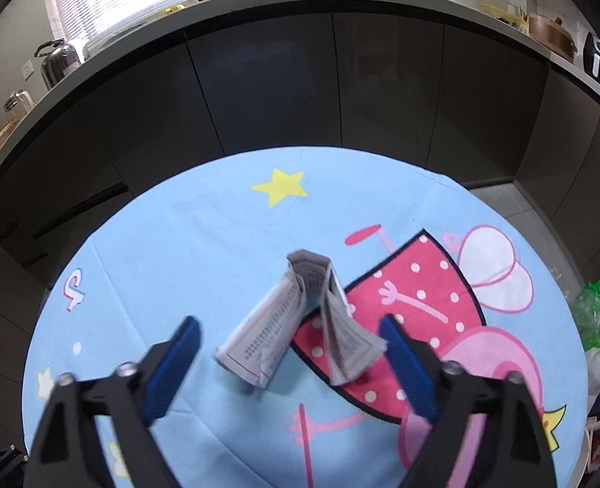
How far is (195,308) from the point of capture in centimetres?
16.2

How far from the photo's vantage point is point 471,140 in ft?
2.427

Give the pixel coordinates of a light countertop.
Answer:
(136, 40)

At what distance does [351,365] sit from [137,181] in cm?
79.0

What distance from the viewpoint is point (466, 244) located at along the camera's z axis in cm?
16.2

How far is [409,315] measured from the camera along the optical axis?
0.459ft

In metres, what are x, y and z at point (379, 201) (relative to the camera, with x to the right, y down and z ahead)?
(0.067, -0.036, 0.199)

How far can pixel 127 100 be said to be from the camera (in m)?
0.447

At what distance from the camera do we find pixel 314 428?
10.8 cm

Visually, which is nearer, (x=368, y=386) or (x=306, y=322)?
(x=368, y=386)

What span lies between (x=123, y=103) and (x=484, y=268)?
760 mm

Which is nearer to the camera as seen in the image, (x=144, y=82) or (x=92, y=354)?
(x=92, y=354)

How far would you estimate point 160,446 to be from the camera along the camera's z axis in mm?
101

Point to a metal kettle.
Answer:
(57, 63)

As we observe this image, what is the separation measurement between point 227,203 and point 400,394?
0.204 meters

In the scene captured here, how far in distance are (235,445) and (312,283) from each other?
0.106 meters

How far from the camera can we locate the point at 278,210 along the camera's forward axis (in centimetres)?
20.7

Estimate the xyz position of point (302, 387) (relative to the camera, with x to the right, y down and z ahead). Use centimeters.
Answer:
(0.2, 8.0, 12.3)

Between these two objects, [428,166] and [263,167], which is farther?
[428,166]
